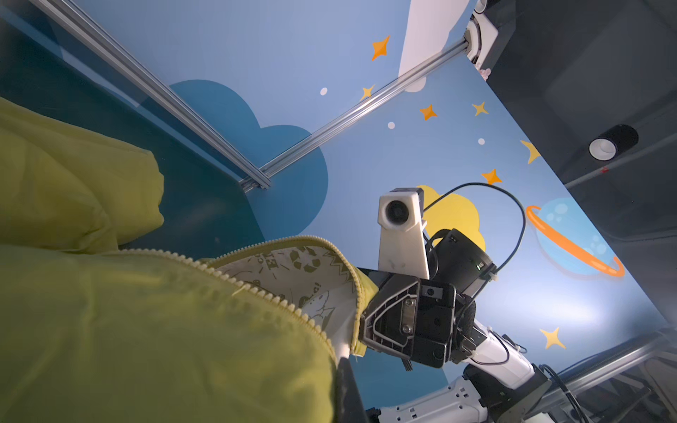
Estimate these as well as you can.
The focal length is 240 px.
Q1. For the log: distance between the point at column 517, row 209 and the point at column 282, row 24? In inches, please. Digits only.
A1. 32.7

Q2. Could you check if the point at column 538, row 283 is closer to the camera than 19 inches? Answer yes or no.
A2. no

Q3. Could you estimate how far the point at column 142, row 160 is from the camera? In inches, please. Digits only.
A3. 12.3

Q4. What is the true 3D distance from the point at column 463, row 215 to the point at column 482, row 112? In inches, please. Digits only.
A4. 13.4

